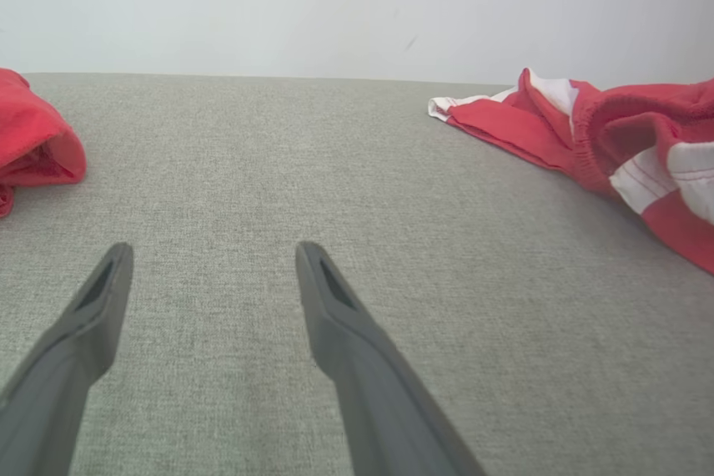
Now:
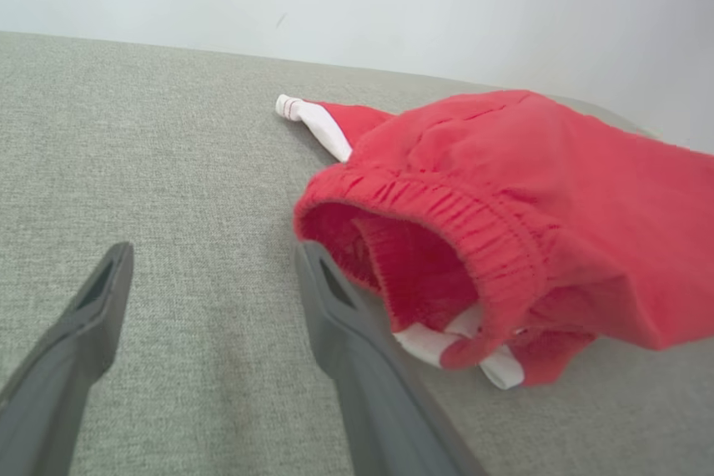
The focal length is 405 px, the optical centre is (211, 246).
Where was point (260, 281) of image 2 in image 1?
[450, 278]
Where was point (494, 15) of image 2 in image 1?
[646, 20]
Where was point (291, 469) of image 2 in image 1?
[502, 432]
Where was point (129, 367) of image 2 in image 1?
hidden
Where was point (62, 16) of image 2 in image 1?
[207, 56]
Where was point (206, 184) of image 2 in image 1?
[385, 195]
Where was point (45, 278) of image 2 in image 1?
[272, 268]
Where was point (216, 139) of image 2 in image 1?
[384, 157]
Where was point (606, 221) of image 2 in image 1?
out of view
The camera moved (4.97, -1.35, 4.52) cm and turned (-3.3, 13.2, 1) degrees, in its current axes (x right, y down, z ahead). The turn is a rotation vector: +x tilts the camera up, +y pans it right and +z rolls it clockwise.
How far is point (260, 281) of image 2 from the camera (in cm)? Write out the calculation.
Same point in image 1: (450, 278)
Lens distortion: small
Corrected for the turn = (450, 278) rotated by (3.3, -13.2, -1) degrees = (337, 250)
Shift in x = 337 - 260 = 77 px
Pixels from centre = 337 - 211 = 126 px
Depth = (focal length * move right - pixels from centre * move ahead) / shift = (405 * 4.97 - 126 * 4.52) / 77 = (2012.85 - 569.52) / 77 = 1443.33 / 77 = 18.7 cm
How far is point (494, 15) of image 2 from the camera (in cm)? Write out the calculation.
Same point in image 1: (646, 20)
Lens distortion: too large to triangulate
Depth: about 60.7 cm
